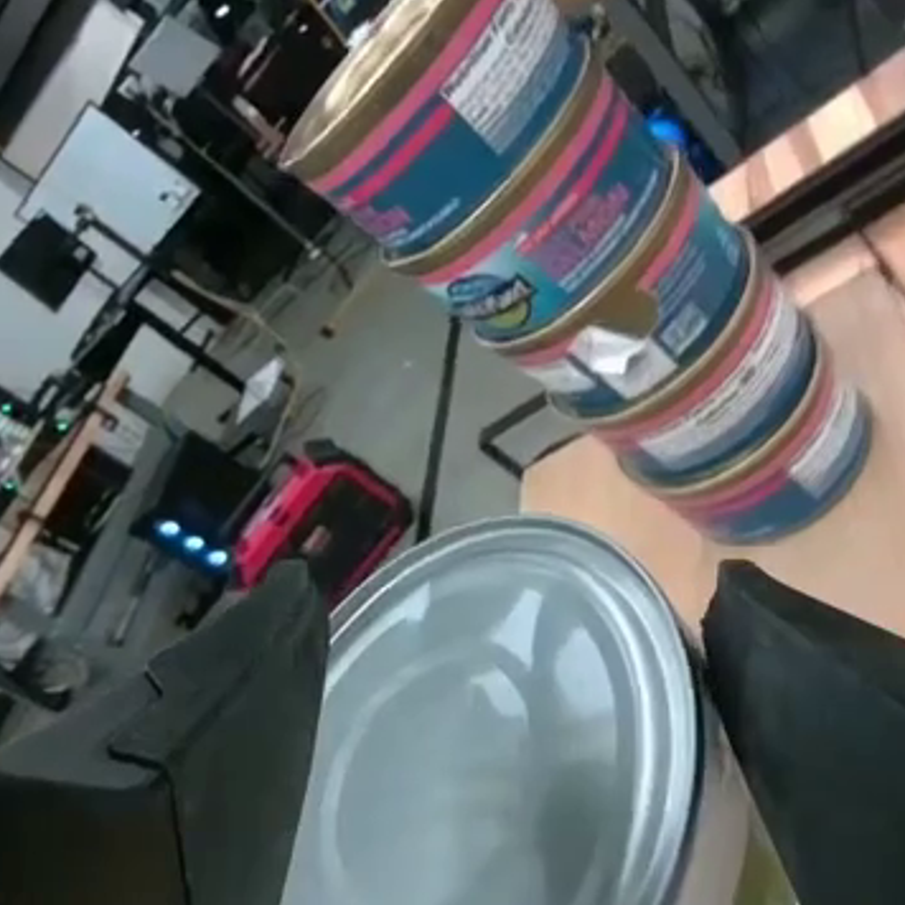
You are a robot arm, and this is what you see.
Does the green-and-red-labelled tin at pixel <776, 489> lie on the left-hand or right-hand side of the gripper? Right
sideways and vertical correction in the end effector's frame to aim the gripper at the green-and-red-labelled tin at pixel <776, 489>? Right 10.3 cm, down 4.7 cm
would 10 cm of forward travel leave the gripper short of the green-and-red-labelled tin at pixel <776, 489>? Yes
